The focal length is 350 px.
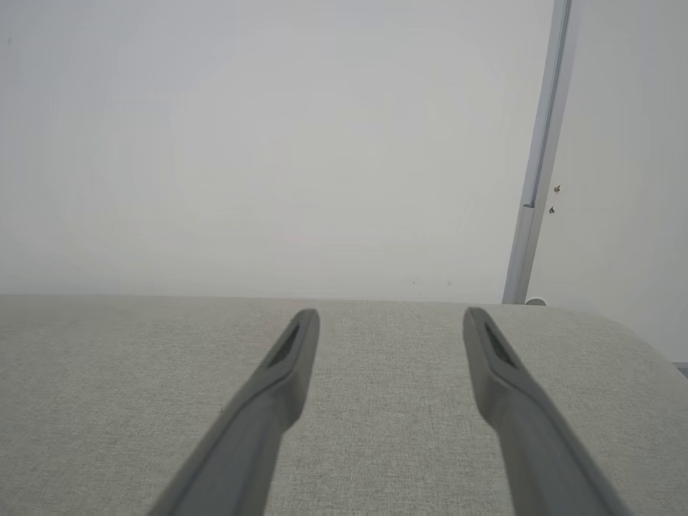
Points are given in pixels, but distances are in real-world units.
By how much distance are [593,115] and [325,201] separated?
45.6 centimetres

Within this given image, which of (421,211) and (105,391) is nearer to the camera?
(105,391)

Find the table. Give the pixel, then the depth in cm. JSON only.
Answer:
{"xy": [67, 394], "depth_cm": 32.8}

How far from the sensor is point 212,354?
37.0 centimetres

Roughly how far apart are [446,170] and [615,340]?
1.100ft

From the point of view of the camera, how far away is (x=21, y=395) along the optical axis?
13.02 inches

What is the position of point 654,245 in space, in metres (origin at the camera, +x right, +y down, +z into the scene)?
(0.583, -0.023, 0.604)

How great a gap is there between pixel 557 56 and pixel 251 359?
0.585 m

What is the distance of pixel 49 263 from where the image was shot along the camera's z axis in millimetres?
674

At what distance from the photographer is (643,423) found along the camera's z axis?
0.270m

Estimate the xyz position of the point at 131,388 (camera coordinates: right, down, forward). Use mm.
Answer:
(-185, 115, 328)

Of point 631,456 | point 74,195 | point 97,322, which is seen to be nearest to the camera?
point 631,456

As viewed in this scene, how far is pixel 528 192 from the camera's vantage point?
0.570 m

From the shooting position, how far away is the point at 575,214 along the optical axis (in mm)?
595

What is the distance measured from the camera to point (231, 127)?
22.06 inches

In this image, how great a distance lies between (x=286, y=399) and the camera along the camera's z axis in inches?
3.50

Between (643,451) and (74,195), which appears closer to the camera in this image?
(643,451)

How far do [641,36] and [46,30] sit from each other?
2.833 ft
